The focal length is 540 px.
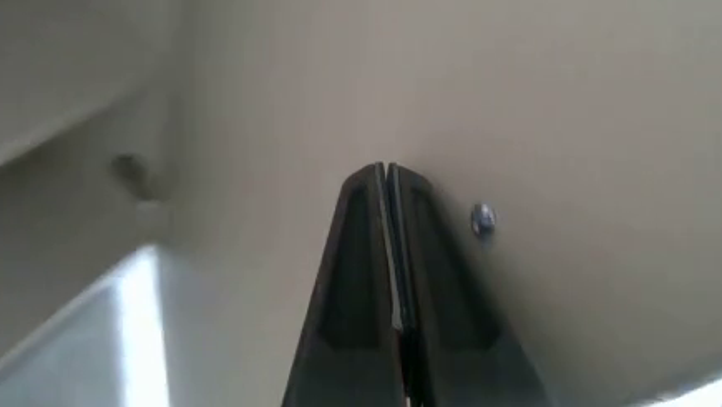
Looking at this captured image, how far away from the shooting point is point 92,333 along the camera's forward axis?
702 millimetres

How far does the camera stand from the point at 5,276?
1.923 feet

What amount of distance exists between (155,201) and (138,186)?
27mm

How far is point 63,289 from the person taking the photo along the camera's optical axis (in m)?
0.606

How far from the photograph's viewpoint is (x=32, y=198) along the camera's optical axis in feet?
2.107

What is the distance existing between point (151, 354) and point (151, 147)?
0.330 metres

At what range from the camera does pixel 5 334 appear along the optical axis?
55.3cm

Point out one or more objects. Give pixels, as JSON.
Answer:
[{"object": "screw", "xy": [483, 221]}]

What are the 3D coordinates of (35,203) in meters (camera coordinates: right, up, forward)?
(-0.396, 0.000, 0.642)

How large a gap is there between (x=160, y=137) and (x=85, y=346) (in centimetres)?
35.1

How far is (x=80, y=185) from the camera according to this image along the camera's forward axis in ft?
2.115

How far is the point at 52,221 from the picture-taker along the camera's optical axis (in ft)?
2.099

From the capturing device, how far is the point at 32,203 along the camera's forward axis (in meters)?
0.640

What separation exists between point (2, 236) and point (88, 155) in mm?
139

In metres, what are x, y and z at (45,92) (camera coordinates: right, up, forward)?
(-0.251, 0.088, 0.422)
